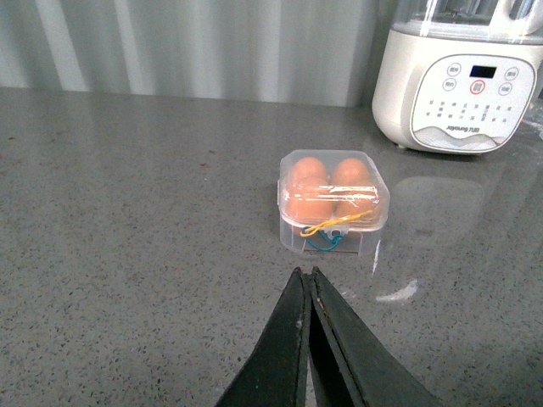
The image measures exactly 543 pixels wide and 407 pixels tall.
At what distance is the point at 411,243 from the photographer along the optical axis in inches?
13.25

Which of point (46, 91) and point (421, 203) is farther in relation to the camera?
point (46, 91)

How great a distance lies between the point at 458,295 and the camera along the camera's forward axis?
0.279m

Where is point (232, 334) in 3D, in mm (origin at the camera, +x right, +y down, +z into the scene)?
(-27, 88, 237)

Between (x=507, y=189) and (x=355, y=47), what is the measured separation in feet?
1.344

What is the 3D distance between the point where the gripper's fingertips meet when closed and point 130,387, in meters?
0.163

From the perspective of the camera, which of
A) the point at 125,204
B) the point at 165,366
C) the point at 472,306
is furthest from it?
the point at 125,204

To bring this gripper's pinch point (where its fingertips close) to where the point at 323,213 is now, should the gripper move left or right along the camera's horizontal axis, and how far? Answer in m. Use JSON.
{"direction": "right", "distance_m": 0.037}

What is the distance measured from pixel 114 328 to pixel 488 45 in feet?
1.707

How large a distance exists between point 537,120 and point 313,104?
42.6 centimetres

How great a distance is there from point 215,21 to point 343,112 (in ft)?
1.035

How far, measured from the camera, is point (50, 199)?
37.5 cm

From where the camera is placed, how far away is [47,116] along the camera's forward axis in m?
0.610

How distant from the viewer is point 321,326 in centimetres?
7.5

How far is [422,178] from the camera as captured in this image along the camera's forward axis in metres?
0.460

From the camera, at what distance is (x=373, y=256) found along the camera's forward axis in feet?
1.040

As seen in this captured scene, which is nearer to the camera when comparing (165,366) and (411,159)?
(165,366)

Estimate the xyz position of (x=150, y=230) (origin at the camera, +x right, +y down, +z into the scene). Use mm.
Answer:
(-119, 21, 334)

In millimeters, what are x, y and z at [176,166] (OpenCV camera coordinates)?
(-127, -56, 454)

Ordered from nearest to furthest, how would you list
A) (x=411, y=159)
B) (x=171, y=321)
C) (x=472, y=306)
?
(x=171, y=321) < (x=472, y=306) < (x=411, y=159)

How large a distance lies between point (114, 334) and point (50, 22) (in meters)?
0.736

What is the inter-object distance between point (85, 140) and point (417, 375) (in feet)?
1.748

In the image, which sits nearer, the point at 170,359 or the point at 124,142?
the point at 170,359

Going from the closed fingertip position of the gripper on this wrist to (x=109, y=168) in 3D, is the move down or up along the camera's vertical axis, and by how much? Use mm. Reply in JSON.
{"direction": "up", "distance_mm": 75}

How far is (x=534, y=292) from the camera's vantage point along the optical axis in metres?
0.285

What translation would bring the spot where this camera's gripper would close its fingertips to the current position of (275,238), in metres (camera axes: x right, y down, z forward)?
(-0.004, 0.008, 0.230)

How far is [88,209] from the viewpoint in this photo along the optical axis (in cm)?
36.0
